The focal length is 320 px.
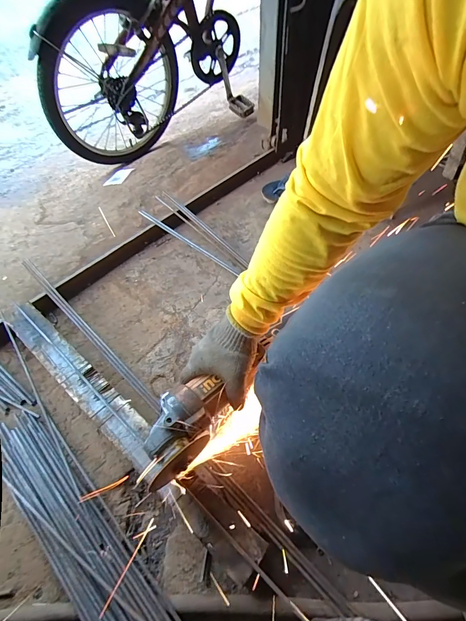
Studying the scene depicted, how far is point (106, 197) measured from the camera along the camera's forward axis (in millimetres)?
1026

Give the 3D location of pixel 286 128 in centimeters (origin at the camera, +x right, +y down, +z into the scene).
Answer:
(16.8, -57.0, 101.0)

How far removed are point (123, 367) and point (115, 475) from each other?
0.178 meters

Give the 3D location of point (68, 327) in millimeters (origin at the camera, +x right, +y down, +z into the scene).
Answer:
(-348, 36, 673)

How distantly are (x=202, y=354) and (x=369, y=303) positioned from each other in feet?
1.114

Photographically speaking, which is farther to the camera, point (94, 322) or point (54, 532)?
point (94, 322)

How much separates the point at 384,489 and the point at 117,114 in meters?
1.196

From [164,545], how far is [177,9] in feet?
4.162

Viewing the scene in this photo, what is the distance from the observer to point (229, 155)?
3.490 feet

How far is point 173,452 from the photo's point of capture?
40.6cm

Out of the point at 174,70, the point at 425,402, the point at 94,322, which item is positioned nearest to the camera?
the point at 425,402

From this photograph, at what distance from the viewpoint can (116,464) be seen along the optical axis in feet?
1.680

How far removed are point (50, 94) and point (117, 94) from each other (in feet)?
0.610

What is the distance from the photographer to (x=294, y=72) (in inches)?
34.01

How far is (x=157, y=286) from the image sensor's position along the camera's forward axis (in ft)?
2.391

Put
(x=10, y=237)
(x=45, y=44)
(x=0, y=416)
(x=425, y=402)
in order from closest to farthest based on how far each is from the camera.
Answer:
(x=425, y=402), (x=0, y=416), (x=45, y=44), (x=10, y=237)

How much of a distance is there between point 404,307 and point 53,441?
0.587 meters

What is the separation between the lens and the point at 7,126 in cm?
174.8

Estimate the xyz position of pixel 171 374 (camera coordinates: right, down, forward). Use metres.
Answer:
(-0.116, 0.120, 0.603)

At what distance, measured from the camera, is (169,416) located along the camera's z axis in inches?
16.54

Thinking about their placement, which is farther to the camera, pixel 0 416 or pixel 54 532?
pixel 0 416

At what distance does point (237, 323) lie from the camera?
1.430 feet

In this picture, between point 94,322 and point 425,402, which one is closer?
point 425,402
